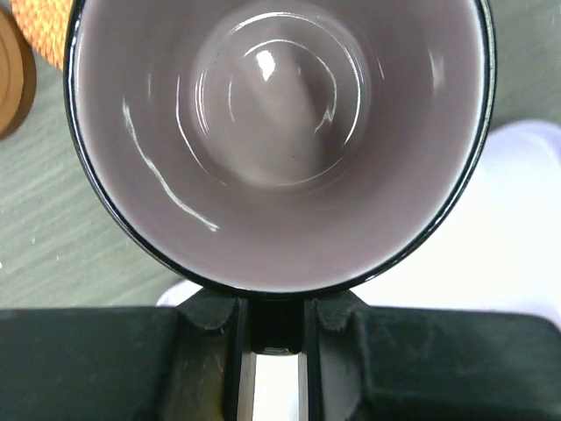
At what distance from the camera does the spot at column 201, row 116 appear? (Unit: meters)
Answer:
0.131 meters.
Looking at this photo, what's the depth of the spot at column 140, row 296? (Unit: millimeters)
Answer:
261 millimeters.
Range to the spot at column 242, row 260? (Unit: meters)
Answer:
0.093 meters.
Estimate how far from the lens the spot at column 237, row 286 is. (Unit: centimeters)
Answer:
8.8 centimeters.
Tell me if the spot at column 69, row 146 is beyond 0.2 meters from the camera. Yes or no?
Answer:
Yes.
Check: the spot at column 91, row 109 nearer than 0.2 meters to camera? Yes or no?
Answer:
Yes.
